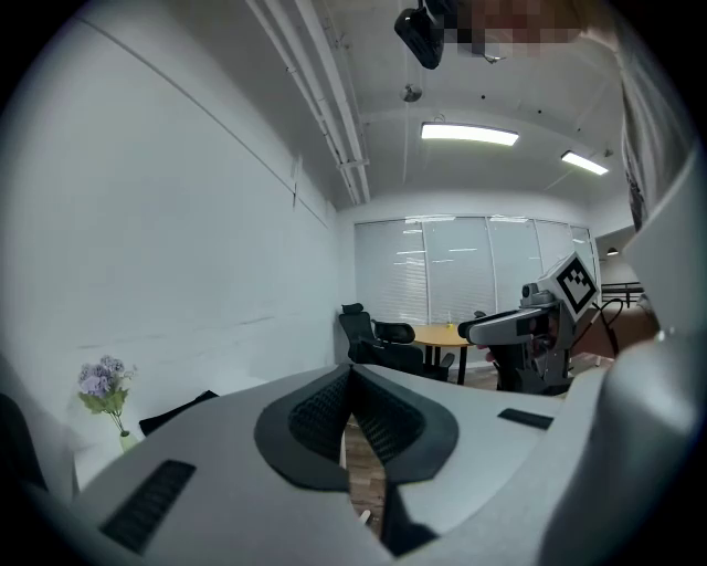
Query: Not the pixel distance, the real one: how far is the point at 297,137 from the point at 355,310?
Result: 2.3 m
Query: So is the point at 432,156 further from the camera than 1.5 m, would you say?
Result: yep
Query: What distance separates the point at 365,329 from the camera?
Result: 2.3 m
